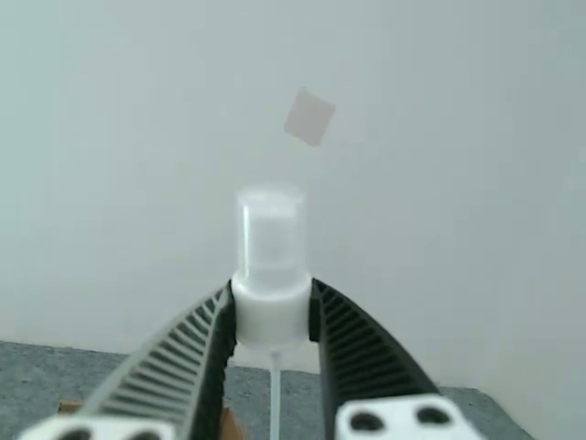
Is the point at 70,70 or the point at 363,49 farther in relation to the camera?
the point at 363,49

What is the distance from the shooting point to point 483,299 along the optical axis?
639 millimetres

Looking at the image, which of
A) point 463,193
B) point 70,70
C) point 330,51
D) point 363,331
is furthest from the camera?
point 463,193

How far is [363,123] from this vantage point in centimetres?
50.3

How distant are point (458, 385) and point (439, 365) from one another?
0.203 feet

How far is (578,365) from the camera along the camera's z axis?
589 mm

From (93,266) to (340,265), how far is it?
0.990 ft

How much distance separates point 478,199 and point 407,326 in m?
0.211

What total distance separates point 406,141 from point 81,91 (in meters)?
0.375

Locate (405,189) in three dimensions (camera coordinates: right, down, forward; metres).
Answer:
(0.149, -0.044, 0.545)

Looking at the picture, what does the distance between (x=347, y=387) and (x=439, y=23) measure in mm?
512

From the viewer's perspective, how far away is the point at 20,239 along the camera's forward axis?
0.443 meters

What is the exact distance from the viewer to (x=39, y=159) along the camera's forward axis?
42.5 cm

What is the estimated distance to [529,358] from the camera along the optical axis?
64.5cm

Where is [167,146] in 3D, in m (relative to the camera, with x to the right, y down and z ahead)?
(-0.137, -0.084, 0.453)

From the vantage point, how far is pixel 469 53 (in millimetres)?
509

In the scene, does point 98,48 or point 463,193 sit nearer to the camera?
point 98,48

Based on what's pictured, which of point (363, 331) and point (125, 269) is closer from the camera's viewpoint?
point (363, 331)

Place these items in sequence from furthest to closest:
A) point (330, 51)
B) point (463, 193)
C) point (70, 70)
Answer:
1. point (463, 193)
2. point (330, 51)
3. point (70, 70)

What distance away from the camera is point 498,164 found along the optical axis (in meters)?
0.571

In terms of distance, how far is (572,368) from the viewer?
23.41 inches

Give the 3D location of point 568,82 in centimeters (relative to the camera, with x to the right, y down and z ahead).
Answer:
(37.3, -18.9, 55.7)

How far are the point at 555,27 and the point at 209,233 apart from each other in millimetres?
510
